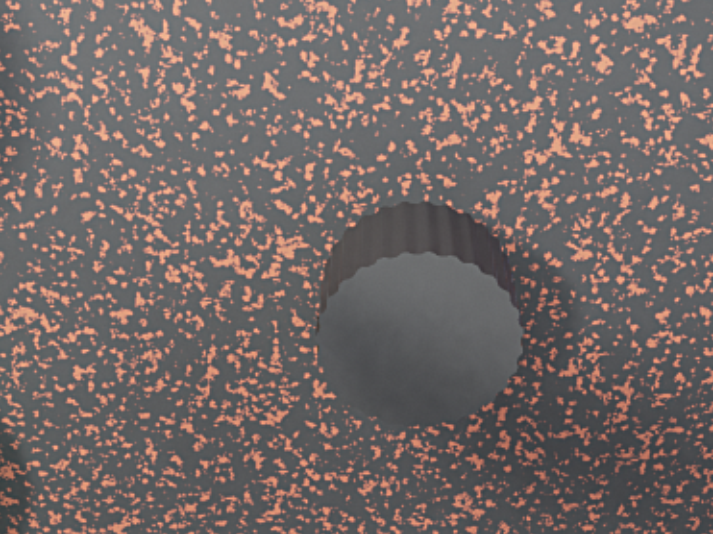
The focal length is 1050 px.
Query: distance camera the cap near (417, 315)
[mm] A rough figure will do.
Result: I'd estimate 181 mm.
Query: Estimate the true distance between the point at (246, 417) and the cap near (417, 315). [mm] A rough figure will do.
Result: Just about 54 mm.
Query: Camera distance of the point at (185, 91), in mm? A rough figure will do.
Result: Approximately 185 mm.
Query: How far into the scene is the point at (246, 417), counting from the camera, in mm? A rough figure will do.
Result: Roughly 218 mm.
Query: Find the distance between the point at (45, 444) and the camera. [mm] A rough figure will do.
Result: Close to 222 mm.
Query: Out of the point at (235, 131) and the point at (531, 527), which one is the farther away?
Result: The point at (531, 527) is further.
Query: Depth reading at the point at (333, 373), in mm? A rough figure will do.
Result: Somewhere near 188 mm.
